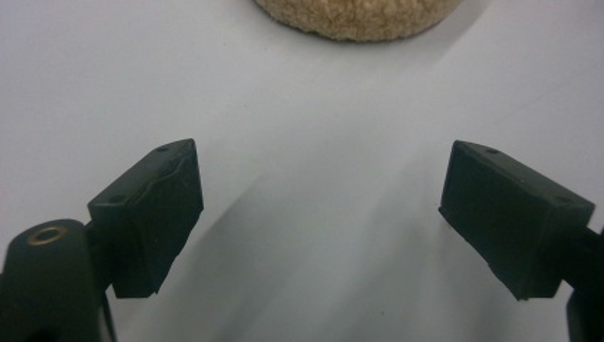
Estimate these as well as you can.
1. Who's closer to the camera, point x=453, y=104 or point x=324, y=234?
Point x=324, y=234
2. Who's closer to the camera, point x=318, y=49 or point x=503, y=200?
Point x=503, y=200
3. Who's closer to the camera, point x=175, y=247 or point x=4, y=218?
Point x=175, y=247
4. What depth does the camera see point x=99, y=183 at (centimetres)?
12.1 cm
